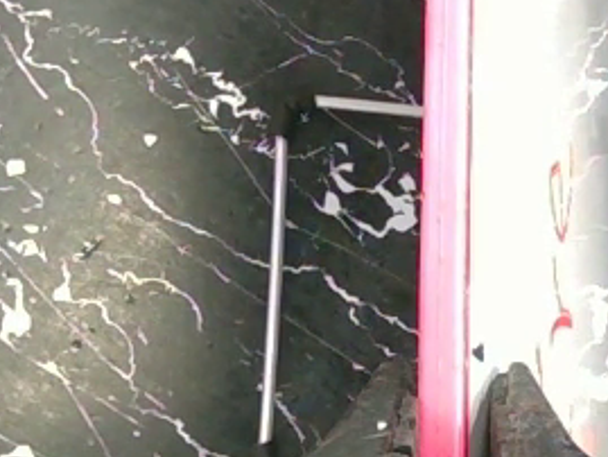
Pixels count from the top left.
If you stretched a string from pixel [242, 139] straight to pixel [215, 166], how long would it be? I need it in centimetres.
1.6 centimetres.
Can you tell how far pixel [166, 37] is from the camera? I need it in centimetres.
39.7 centimetres.
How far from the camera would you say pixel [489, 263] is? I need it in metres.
0.137 metres.
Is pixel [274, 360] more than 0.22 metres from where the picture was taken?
Yep.
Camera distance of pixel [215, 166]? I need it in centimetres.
39.1 centimetres.
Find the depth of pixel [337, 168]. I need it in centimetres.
40.2 centimetres.
